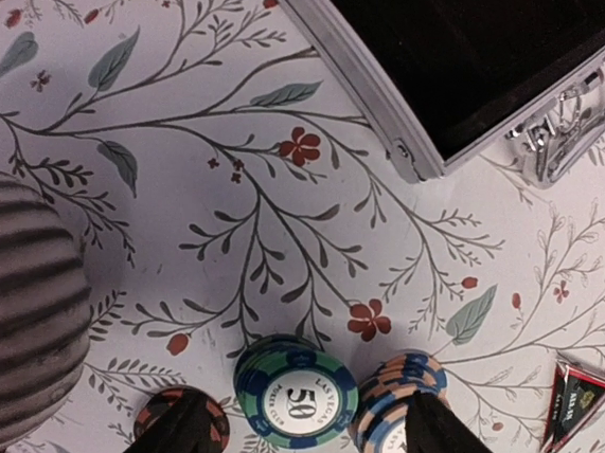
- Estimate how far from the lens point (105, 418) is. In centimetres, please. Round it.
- 13 cm.
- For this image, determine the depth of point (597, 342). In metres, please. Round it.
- 0.16 m.
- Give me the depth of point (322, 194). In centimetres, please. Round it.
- 14 cm.
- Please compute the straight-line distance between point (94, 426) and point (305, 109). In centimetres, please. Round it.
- 17 cm.
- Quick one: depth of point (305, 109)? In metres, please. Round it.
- 0.14 m.
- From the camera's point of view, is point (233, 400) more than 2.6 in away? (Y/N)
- Y.
